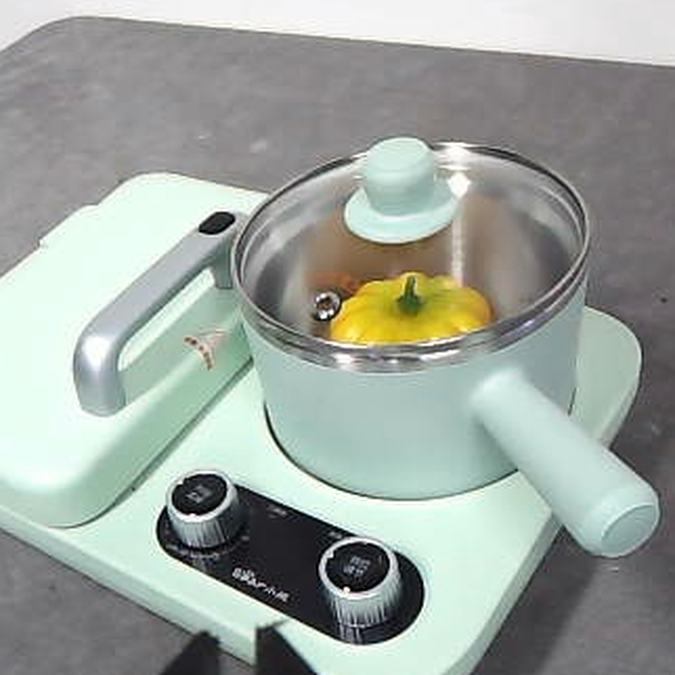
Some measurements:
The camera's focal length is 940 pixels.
Which image half, left or right, should the arm drop a lid in so it is on the other side from the lid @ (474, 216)? Return JSON.
Answer:
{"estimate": "left"}
To move the lid farther from the middle of the picture, which way would it have to go, left or right? Return JSON.
Answer:
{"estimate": "right"}
